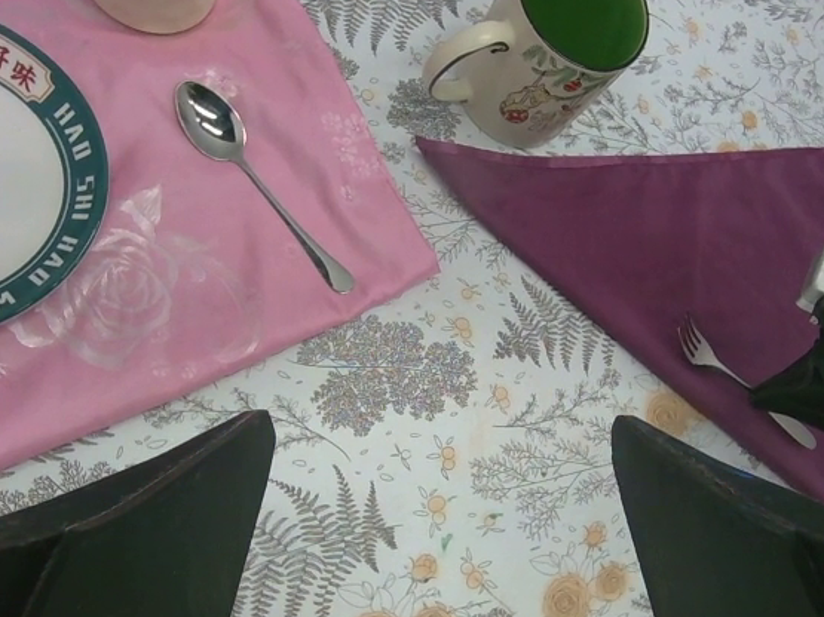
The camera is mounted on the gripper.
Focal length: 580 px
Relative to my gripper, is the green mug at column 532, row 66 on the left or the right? right
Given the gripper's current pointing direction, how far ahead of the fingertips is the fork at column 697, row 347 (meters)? 0.246
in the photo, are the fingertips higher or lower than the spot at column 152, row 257 Lower.
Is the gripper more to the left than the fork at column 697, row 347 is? Yes.
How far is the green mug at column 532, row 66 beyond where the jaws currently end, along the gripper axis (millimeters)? 312
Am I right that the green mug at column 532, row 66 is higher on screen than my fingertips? Yes.
